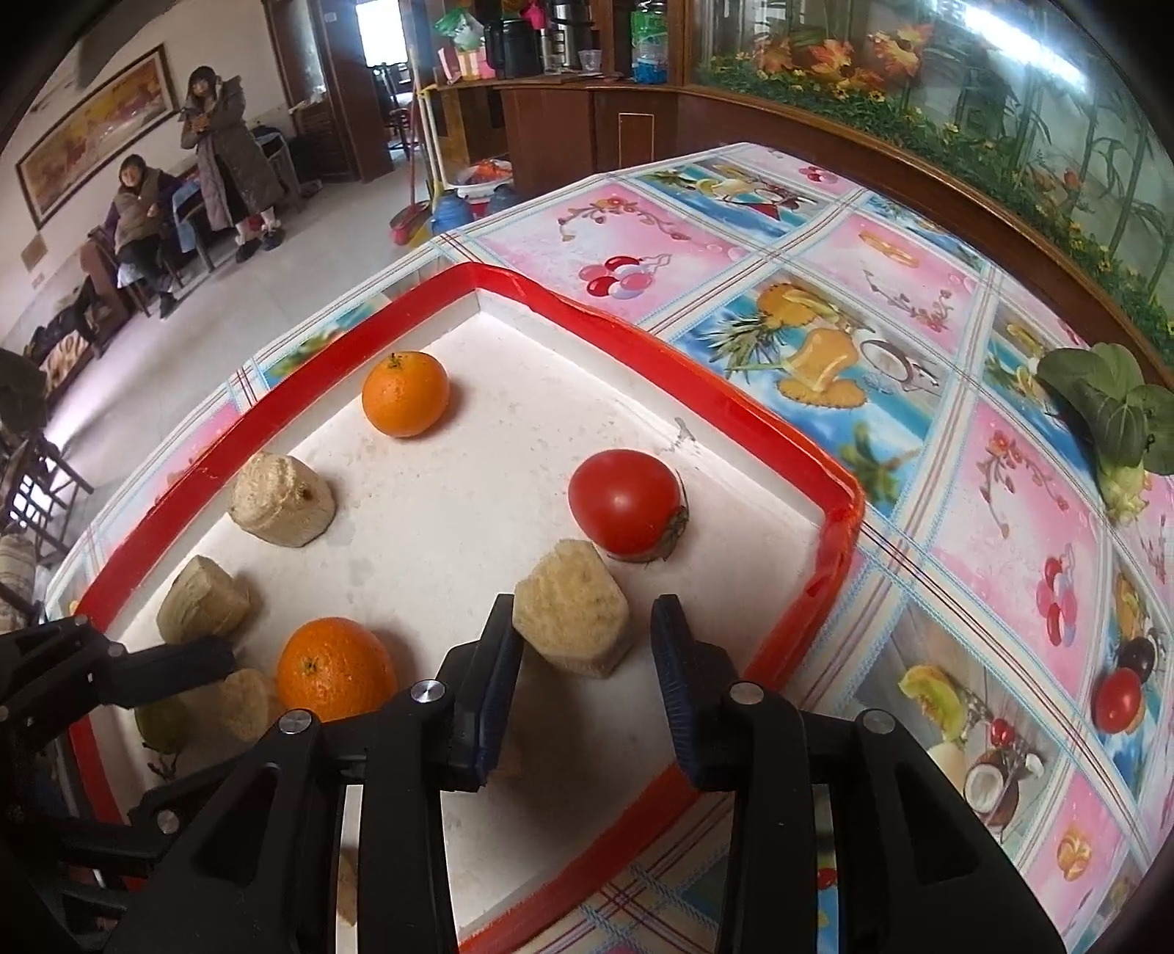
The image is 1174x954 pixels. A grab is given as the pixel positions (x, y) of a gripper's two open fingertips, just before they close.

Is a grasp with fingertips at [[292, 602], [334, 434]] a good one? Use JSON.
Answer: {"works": true}

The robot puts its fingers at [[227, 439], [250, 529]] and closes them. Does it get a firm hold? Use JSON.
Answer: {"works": false, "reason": "finger_hits_object"}

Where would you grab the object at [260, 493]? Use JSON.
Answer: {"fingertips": [[269, 573], [307, 458]]}

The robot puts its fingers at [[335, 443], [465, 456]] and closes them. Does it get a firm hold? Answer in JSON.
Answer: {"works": false, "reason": "slips"}

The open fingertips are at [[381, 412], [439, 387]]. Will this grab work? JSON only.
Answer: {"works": false, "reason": "too_narrow"}

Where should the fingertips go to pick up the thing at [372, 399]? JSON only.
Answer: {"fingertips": [[354, 405], [481, 407]]}

